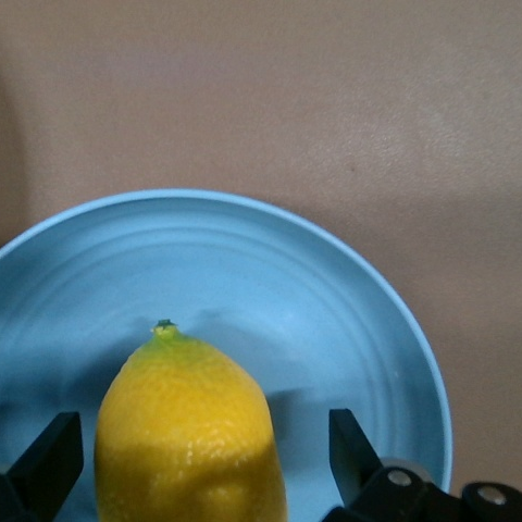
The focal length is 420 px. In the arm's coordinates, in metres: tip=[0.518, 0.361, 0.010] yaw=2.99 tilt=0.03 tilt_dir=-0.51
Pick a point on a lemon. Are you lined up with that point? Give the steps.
Lemon: at (186, 451)
Going straight down, the gripper lands at: (206, 415)
Error right in the image ≈ -0.001 m
Error up in the image ≈ 0.012 m (as if seen from straight overhead; perspective puts the point's pixel below the landing spot)
Image right, in the arm's axes = (cos(yaw), sin(yaw)) = (cos(2.99), sin(2.99)) = (-0.989, 0.151)
Image up, in the arm's axes = (-sin(yaw), cos(yaw)) = (-0.151, -0.989)
Move = error right × image right + error up × image up = -0.001 × (-0.989, 0.151) + 0.012 × (-0.151, -0.989) = (-0.001, -0.012) m
Goal = tip + move = (0.518, 0.361) + (-0.001, -0.012) = (0.517, 0.349) m
Length of the move = √((-0.001)² + (-0.012)²) = 0.012 m
Lined up (within 0.02 m)? 0.012 < 0.02, so yes
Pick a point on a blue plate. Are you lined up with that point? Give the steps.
Blue plate: at (32, 342)
Going straight down, the gripper lands at: (206, 415)
Error right in the image ≈ -0.068 m
Error up in the image ≈ 0.030 m
Image right, in the arm's axes = (cos(yaw), sin(yaw)) = (cos(2.99), sin(2.99)) = (-0.989, 0.151)
Image up, in the arm's axes = (-sin(yaw), cos(yaw)) = (-0.151, -0.989)
Move = error right × image right + error up × image up = -0.068 × (-0.989, 0.151) + 0.030 × (-0.151, -0.989) = (0.063, -0.040) m
Goal = tip + move = (0.518, 0.361) + (0.063, -0.040) = (0.581, 0.321) m
Length of the move = √(0.063² + (-0.040)²) = 0.075 m
Lined up (within 0.02 m)? 0.075 ≥ 0.02, so no
